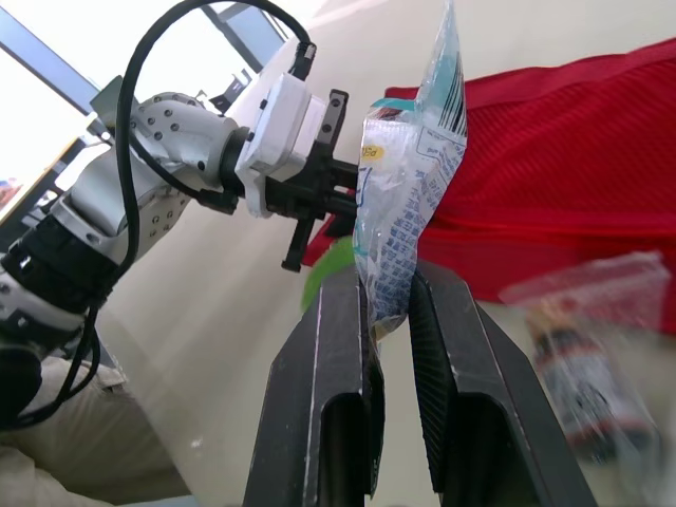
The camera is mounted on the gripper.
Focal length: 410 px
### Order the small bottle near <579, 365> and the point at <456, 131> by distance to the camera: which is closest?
Depth-wise, of the small bottle near <579, 365> and the point at <456, 131>, the nearer is the point at <456, 131>.

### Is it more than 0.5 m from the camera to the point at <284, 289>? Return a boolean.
False

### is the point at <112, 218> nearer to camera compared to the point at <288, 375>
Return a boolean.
False

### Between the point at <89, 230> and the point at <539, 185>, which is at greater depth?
Checking the point at <89, 230> against the point at <539, 185>, the farther from the camera turns out to be the point at <89, 230>.

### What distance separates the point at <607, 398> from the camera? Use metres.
The distance between the lens and the point at <607, 398> is 0.153 m.

